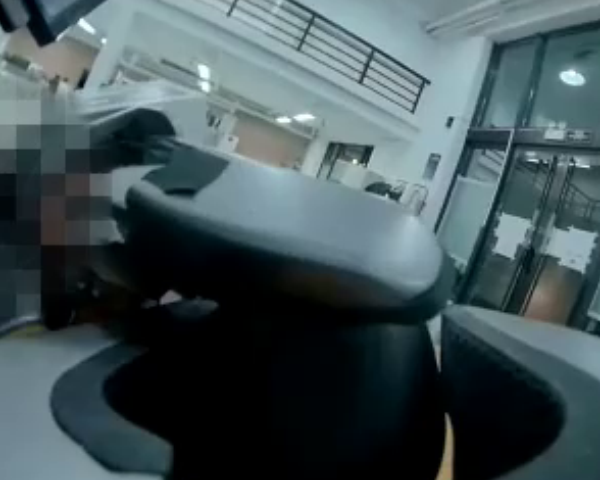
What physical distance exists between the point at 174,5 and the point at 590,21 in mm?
5761

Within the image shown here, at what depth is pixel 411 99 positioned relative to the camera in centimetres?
477.7

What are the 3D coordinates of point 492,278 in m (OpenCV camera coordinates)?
(2.381, 0.590, 3.531)

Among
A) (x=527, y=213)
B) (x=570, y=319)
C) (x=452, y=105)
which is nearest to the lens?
(x=570, y=319)

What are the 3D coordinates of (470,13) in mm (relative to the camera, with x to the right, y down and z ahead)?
(2657, -3398, 3475)

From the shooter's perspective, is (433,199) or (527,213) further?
(433,199)

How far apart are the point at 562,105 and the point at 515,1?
5.467ft

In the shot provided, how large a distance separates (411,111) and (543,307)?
3673 mm

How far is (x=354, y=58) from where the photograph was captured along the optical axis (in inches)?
172.10

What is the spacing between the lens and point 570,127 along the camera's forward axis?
8.941ft

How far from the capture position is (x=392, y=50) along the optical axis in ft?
14.782

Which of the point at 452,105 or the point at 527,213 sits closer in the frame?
the point at 527,213

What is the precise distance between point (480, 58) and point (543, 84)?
3.779ft

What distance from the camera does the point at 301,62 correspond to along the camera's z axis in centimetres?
406.8

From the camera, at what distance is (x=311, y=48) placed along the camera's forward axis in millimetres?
4188

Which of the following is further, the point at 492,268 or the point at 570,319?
the point at 492,268

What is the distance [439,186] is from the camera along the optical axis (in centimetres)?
431.7

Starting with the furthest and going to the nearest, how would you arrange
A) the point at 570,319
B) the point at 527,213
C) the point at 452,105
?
the point at 452,105 > the point at 527,213 > the point at 570,319

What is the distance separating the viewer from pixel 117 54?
3.469 metres

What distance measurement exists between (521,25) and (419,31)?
6.518ft

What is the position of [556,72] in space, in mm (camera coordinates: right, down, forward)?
(3452, -2051, 2890)

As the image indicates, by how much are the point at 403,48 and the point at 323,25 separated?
1545 millimetres

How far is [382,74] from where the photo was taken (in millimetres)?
4504
